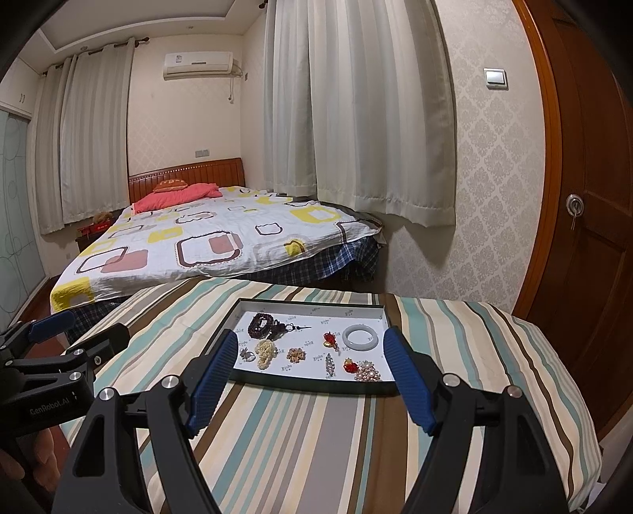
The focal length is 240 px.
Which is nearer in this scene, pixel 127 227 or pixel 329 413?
pixel 329 413

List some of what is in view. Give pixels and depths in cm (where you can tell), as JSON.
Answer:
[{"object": "shallow dark-rimmed tray", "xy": [313, 386], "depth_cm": 33.5}, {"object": "pale bangle", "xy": [360, 337]}, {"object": "dark bead string", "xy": [261, 325]}, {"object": "striped table", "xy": [317, 455], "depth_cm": 24.5}, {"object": "red charm", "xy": [329, 339], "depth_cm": 45.4}]

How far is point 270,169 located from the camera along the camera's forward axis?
70.68 inches

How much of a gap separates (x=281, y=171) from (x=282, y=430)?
1634 mm

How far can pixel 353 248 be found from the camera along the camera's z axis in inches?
40.49

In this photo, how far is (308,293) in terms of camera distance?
0.625 metres

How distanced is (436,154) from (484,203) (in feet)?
0.802

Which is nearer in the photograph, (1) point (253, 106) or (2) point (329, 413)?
(2) point (329, 413)

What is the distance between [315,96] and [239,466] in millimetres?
1486

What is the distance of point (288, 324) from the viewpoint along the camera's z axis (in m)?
0.493

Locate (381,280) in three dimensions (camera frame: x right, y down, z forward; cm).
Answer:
(38.2, 5.2, 125.1)

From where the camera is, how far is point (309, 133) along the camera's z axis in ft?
4.282

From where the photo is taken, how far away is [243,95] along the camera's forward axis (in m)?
2.251

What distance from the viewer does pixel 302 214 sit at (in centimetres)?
120.8

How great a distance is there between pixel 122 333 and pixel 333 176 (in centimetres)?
125.3

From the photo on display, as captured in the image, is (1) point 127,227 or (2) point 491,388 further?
(1) point 127,227

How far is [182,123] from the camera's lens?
2106mm

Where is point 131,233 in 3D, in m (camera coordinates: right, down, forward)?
(-1.002, -0.215, 1.084)
